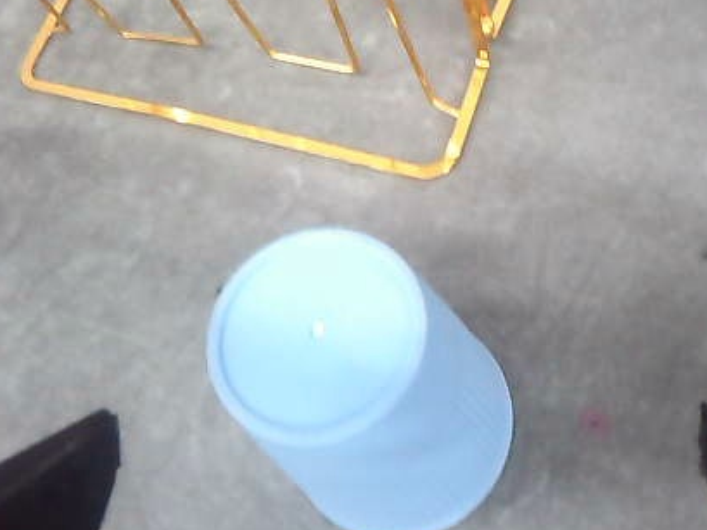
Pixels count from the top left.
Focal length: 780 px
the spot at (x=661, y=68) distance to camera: 32 centimetres
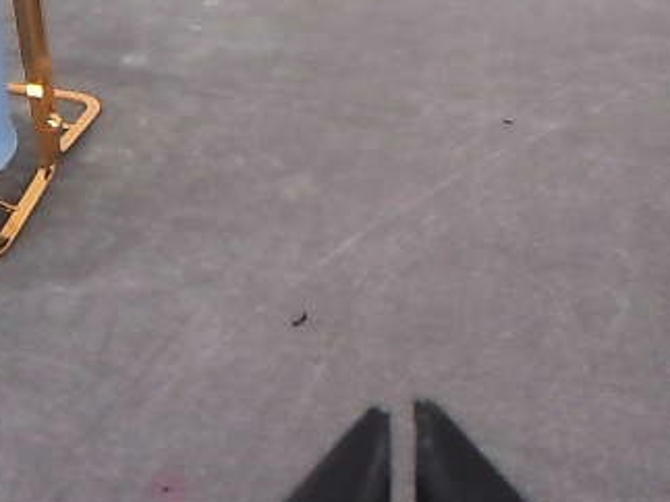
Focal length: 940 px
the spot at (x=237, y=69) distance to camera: 47 centimetres
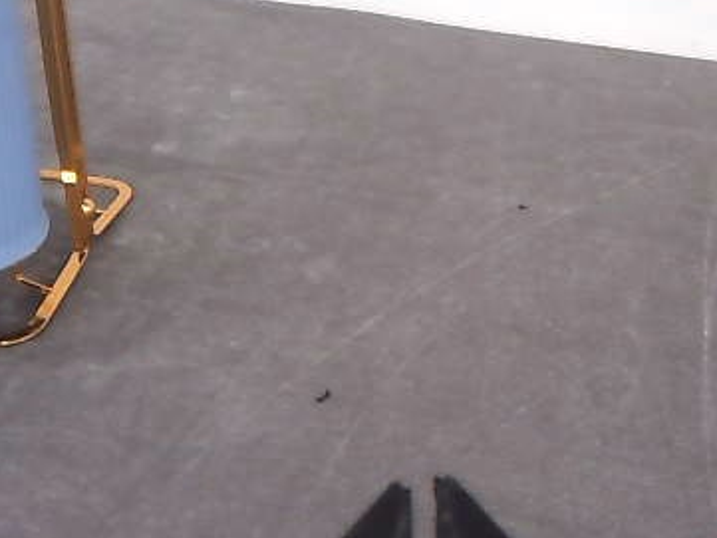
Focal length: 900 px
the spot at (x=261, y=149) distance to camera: 48 centimetres
